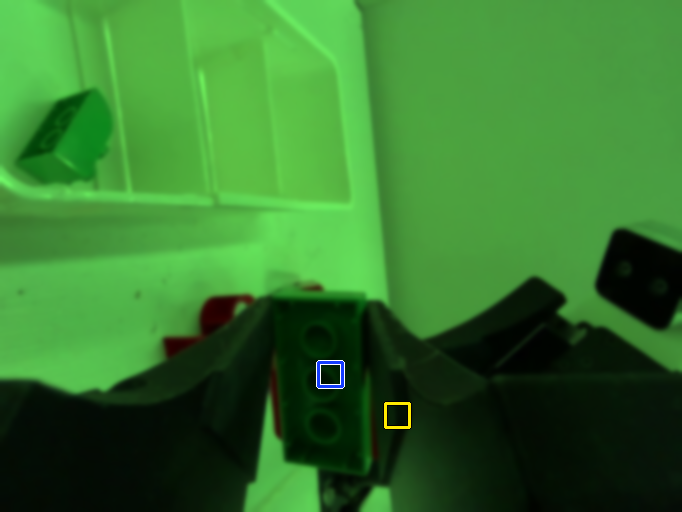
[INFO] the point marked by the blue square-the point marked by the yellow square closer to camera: point marked by the yellow square
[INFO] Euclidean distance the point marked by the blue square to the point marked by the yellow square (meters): 0.066
